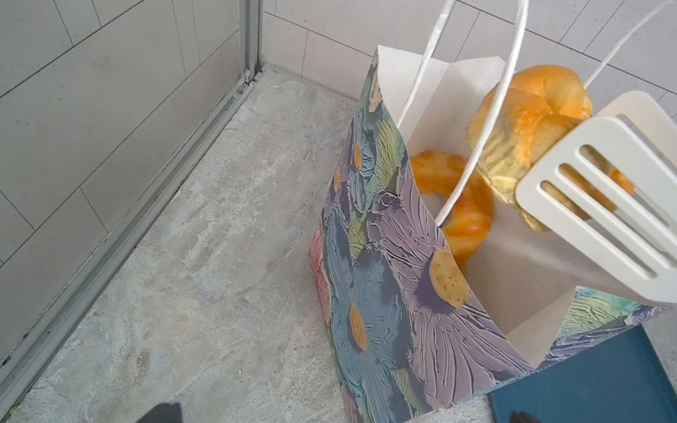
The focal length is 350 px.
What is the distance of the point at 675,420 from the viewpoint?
1.395 feet

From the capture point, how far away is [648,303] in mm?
168

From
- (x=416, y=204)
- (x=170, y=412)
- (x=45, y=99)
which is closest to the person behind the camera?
(x=170, y=412)

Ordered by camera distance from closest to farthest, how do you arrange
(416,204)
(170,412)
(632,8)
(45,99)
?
1. (170,412)
2. (416,204)
3. (45,99)
4. (632,8)

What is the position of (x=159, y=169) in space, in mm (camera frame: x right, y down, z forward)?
(-255, -55, 510)

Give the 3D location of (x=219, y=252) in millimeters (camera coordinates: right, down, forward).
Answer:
(-143, 47, 426)

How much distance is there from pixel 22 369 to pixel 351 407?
0.320 m

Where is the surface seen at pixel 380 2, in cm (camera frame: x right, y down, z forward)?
(6.5, -30.2, 55.1)

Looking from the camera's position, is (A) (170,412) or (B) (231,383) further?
(B) (231,383)

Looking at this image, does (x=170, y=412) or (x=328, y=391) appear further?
(x=328, y=391)

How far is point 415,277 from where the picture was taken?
0.202 m

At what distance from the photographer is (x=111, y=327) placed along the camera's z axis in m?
0.359

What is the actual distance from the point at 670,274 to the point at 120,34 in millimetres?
479

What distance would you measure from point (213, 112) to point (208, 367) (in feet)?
1.217

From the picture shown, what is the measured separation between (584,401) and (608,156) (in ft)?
1.311

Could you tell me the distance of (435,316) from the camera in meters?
0.190

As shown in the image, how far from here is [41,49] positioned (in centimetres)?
30.1

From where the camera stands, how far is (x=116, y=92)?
1.295 ft

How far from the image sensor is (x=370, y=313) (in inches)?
10.43

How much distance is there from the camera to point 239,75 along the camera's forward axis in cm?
63.2

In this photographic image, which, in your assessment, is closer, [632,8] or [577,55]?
[632,8]

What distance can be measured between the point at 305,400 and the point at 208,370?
0.102 meters

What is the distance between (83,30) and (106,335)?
10.78 inches
